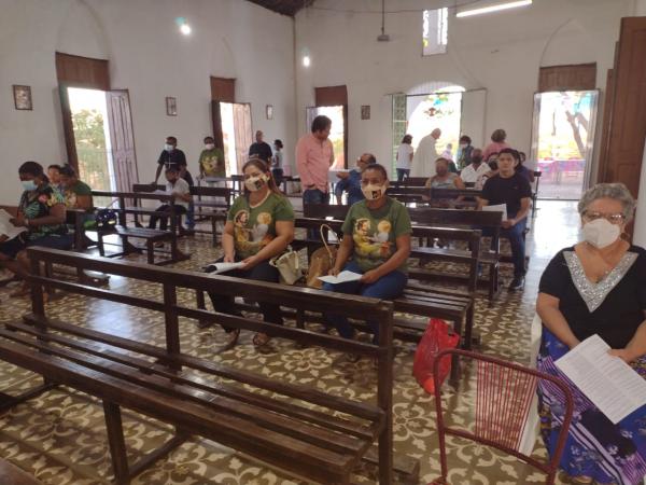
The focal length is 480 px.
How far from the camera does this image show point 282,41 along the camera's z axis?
12.6 m

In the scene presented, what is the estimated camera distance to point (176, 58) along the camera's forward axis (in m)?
9.48

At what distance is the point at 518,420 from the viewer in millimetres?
1595

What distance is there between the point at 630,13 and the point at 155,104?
8.11m

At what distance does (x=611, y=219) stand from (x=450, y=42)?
35.6 feet

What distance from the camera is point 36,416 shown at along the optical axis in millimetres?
2639

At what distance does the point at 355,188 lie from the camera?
5219 millimetres

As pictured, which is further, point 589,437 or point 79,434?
point 79,434

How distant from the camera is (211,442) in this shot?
237 centimetres

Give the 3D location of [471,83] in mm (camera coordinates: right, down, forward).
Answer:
(3527, -3784, 11461)

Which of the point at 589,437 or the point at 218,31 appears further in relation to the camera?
the point at 218,31

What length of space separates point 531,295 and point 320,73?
33.5 ft

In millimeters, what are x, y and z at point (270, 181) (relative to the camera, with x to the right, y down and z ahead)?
(-371, -432, 3416)

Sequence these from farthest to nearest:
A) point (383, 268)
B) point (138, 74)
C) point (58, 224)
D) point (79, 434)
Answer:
point (138, 74) > point (58, 224) > point (383, 268) > point (79, 434)

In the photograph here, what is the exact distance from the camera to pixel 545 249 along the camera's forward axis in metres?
6.18

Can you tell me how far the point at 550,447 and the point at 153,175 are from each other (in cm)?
855

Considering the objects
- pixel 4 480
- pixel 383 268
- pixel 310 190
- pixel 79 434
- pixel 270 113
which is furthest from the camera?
pixel 270 113

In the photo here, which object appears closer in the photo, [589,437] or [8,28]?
[589,437]

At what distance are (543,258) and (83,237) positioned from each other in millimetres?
5143

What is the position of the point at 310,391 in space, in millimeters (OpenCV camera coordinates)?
(-49, 586, 1892)

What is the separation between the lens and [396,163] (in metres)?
12.0

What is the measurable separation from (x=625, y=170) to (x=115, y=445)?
437 centimetres

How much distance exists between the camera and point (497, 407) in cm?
162
